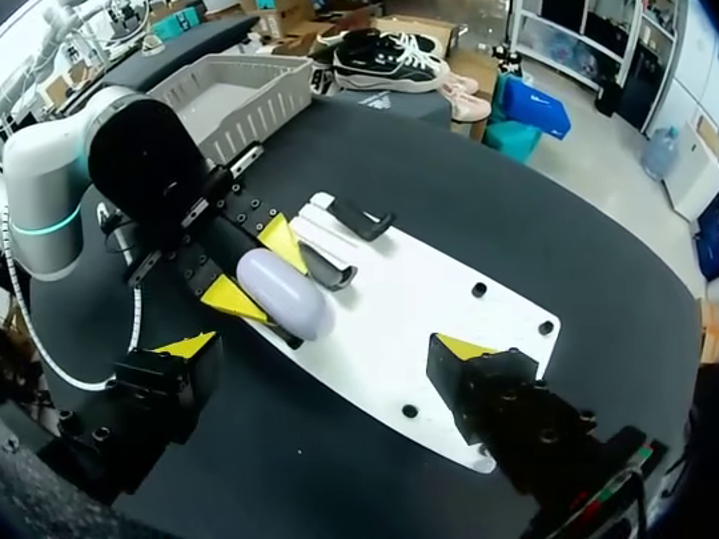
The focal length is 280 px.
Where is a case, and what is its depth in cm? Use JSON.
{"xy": [282, 294], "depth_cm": 11.4}
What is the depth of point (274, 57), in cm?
41.8
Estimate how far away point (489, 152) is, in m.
0.323
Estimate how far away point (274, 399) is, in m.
0.214
